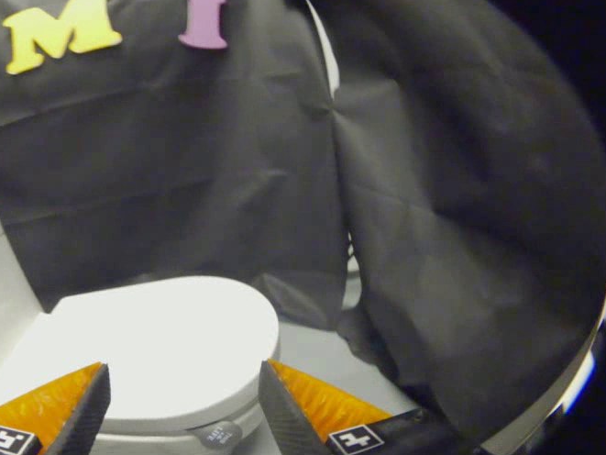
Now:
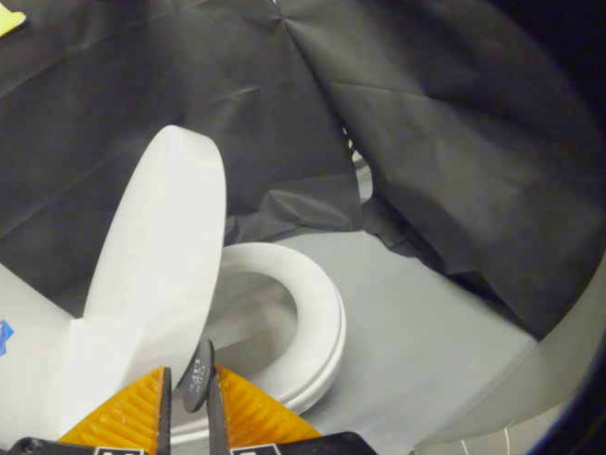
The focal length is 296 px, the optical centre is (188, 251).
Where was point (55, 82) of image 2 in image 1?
[122, 110]
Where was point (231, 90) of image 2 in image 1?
[261, 169]
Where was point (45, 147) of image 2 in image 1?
[88, 163]
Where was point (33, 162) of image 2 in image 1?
[71, 172]
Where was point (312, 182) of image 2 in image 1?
[304, 271]
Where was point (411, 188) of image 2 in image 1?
[388, 298]
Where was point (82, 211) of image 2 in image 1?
[91, 231]
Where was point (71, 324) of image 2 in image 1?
[39, 315]
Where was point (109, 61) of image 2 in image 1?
[173, 110]
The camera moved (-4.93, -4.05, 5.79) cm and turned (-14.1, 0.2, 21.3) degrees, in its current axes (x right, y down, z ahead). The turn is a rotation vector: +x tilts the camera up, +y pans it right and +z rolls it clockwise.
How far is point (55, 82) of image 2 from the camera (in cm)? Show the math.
Match in image 1: (122, 110)
Lens distortion: too large to triangulate
Estimated depth ≈ 62.7 cm
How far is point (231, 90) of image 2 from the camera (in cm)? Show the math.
Match in image 1: (261, 169)
Lens distortion: too large to triangulate
Estimated depth ≈ 72.8 cm
